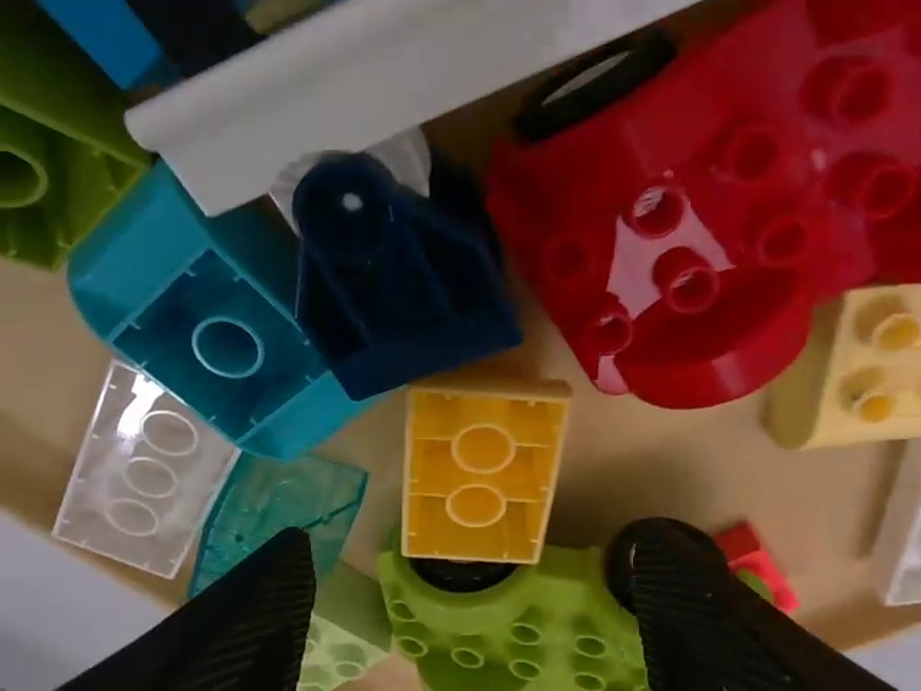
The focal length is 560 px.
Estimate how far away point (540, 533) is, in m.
0.130
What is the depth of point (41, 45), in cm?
7.8
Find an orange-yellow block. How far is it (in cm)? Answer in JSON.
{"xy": [482, 472], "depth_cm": 12.1}
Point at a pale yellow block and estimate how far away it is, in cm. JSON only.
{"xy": [864, 367], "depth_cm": 11.0}
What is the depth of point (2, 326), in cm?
12.7
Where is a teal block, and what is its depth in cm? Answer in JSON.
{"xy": [218, 339], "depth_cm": 10.2}
